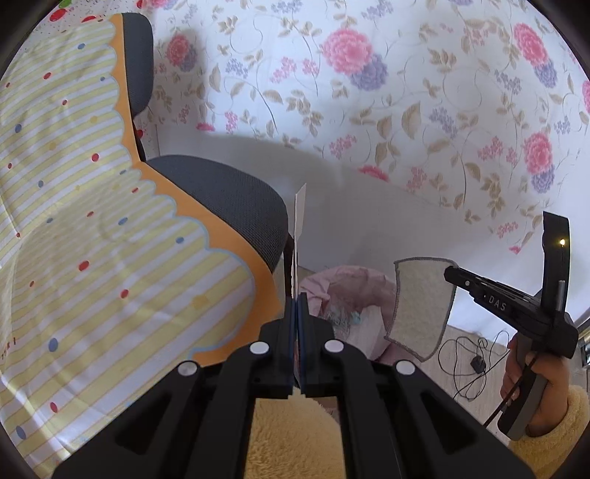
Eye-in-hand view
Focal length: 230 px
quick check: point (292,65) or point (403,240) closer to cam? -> point (292,65)
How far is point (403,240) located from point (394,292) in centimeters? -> 18.6 cm
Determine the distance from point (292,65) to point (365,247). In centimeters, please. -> 52.6 cm
